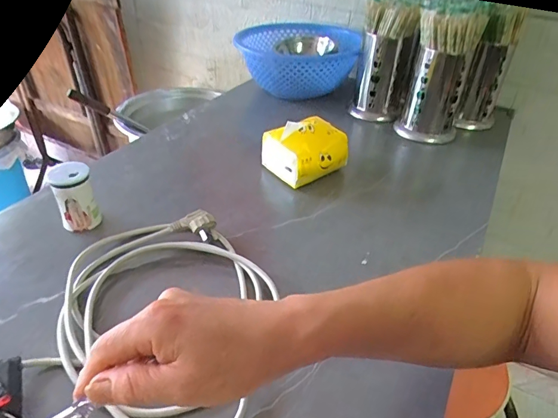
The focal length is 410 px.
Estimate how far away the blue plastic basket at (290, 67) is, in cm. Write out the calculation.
Edge pixels: (233, 44), (361, 44)
True size ~ 30.2 cm
Size in the image = 361 - 233 = 128 px
Distance = focal length * true size / size in the image = 410 * 30.2 / 128 = 96.7 cm
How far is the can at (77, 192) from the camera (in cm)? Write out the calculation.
Edge pixels: (64, 162), (83, 231)
True size ~ 9.3 cm
Size in the image = sqrt((83 - 64)**2 + (231 - 162)**2) = 72 px
Distance = focal length * true size / size in the image = 410 * 9.3 / 72 = 53.0 cm
